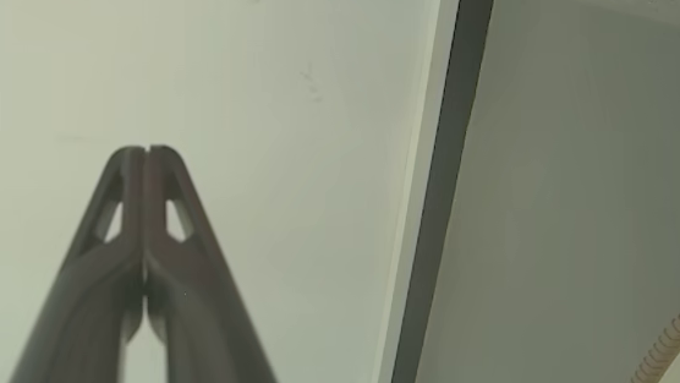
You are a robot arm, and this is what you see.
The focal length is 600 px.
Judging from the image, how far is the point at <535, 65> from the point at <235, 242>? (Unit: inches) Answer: 15.3 in.
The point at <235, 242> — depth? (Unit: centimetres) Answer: 75.5 cm.
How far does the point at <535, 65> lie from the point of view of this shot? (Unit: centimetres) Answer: 68.1 cm.
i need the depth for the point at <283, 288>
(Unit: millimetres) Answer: 820 mm.
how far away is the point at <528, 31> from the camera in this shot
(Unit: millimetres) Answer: 684 mm.
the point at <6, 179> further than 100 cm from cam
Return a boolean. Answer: False
